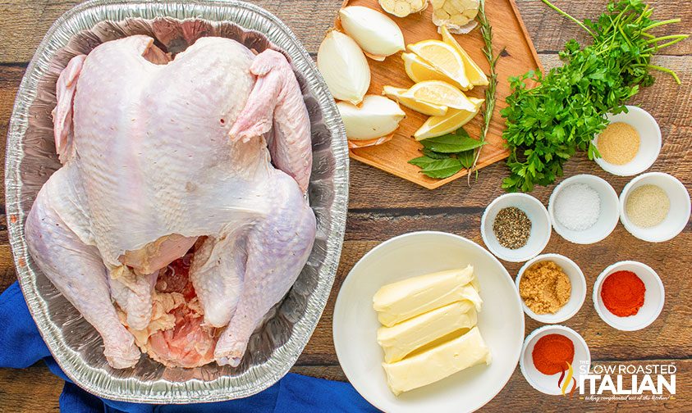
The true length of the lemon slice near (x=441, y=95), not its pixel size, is 7.7 cm.
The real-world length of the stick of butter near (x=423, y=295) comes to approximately 12.0 cm.
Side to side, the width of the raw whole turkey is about 31.2 cm.
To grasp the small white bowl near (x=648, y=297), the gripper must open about 8.6 cm.
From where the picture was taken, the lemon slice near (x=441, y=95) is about 96.2 cm away.
